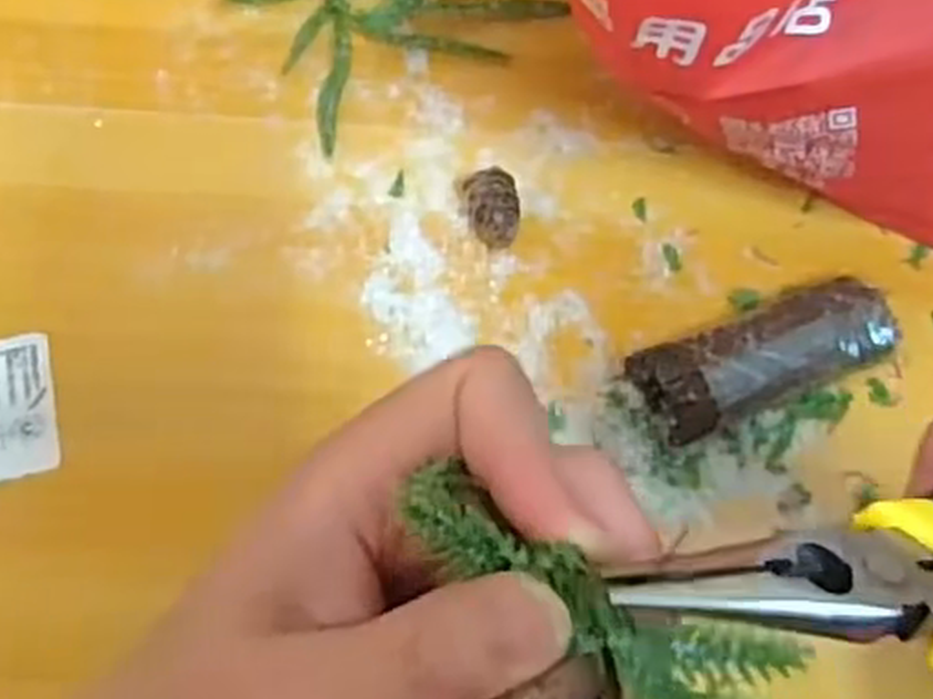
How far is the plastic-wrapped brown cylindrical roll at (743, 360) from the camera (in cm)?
43.5
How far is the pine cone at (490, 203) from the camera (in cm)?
46.8
